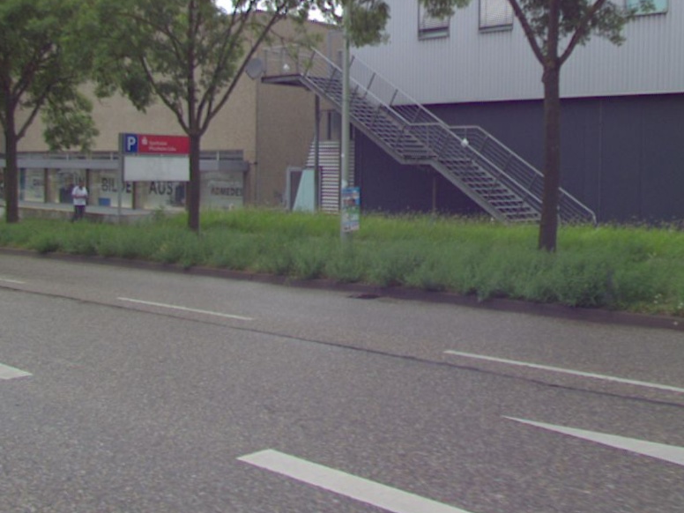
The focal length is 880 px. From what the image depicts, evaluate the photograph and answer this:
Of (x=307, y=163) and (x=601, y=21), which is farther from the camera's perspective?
(x=307, y=163)

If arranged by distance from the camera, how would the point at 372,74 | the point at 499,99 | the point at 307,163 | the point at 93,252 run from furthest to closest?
the point at 307,163 → the point at 372,74 → the point at 499,99 → the point at 93,252

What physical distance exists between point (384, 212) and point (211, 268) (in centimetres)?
925

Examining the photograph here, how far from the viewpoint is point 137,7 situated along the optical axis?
780 inches

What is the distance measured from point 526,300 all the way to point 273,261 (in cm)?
541

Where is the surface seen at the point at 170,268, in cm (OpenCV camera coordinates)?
(-332, 20, 1739)

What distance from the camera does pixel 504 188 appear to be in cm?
2832

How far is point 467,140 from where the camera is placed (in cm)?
2908

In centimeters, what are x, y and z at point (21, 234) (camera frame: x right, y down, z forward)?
(-813, -56, 2287)

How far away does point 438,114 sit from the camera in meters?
30.7

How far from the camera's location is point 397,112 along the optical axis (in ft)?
105

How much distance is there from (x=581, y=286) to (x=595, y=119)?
16884 mm

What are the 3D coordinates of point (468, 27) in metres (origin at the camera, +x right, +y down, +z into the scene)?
(4.31, -7.57, 29.26)

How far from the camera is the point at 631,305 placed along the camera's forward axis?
10673mm

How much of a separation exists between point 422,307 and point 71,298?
475 cm

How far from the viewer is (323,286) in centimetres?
1387

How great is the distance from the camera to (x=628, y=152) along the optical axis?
25854mm

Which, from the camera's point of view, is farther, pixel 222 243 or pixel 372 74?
pixel 372 74

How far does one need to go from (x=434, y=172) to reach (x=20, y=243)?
42.8 ft

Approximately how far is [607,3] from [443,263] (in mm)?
4875

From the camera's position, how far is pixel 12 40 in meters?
25.0

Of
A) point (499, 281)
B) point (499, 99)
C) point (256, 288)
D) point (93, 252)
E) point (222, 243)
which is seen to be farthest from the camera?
point (499, 99)

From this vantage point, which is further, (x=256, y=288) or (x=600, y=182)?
(x=600, y=182)
